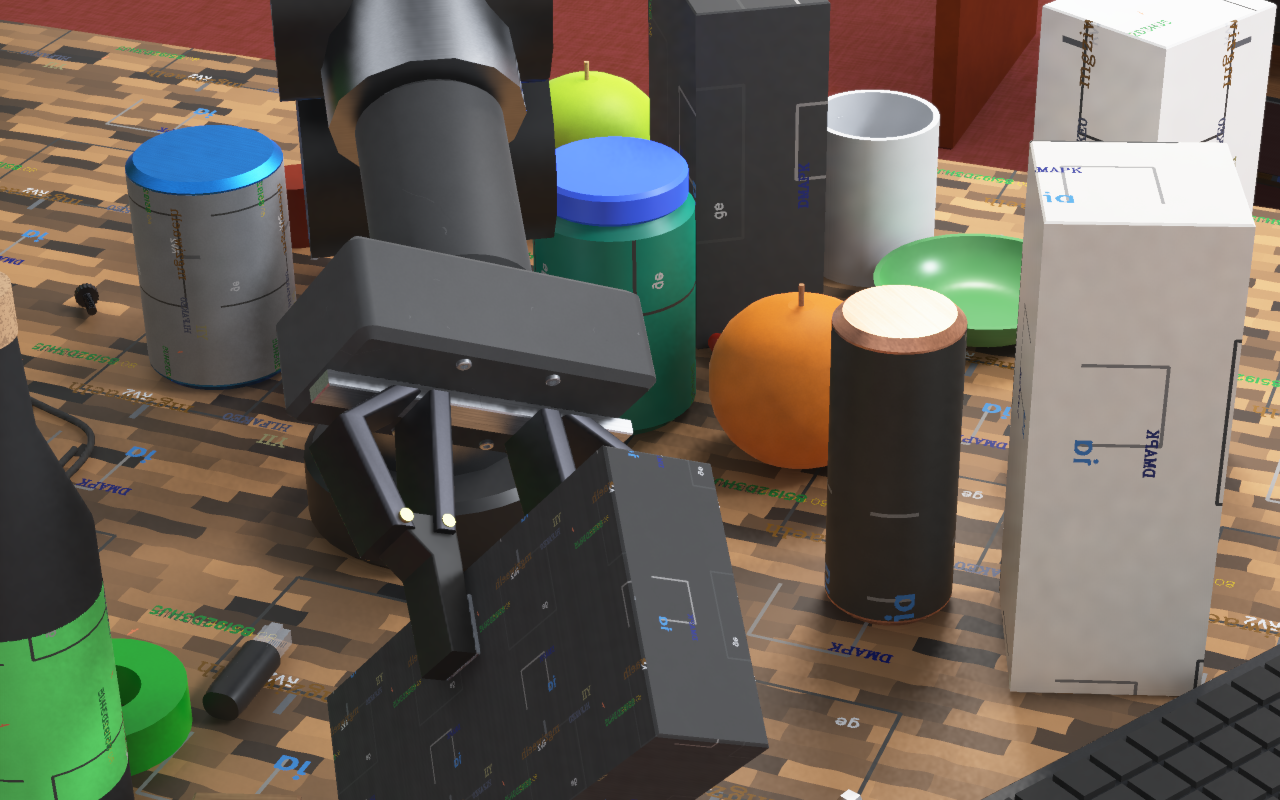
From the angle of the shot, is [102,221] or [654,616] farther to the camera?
[102,221]

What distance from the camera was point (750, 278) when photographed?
1.220 metres

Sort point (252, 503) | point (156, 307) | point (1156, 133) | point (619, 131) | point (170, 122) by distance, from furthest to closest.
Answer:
1. point (170, 122)
2. point (619, 131)
3. point (156, 307)
4. point (252, 503)
5. point (1156, 133)

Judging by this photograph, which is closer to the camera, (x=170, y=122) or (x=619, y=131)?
(x=619, y=131)

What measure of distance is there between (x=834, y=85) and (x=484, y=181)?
254.9 centimetres

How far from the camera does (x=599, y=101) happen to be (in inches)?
52.10

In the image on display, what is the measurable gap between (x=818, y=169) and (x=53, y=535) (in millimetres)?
494

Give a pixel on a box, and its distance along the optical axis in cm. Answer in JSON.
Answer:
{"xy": [574, 658], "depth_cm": 72.2}

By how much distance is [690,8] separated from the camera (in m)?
1.156

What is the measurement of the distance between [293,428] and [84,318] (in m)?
0.165

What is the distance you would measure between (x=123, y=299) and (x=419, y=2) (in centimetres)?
46.9

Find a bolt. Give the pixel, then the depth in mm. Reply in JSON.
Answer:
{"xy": [87, 297], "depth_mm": 1274}

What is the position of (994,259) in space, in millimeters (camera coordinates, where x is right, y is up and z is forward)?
(182, 72, 1284)

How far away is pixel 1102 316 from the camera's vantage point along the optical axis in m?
0.900

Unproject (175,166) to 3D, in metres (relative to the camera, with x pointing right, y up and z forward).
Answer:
(-0.217, 0.109, 1.167)

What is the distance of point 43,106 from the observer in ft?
4.964

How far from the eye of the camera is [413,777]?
2.590 ft

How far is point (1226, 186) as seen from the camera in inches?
35.70

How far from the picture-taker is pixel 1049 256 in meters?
0.890
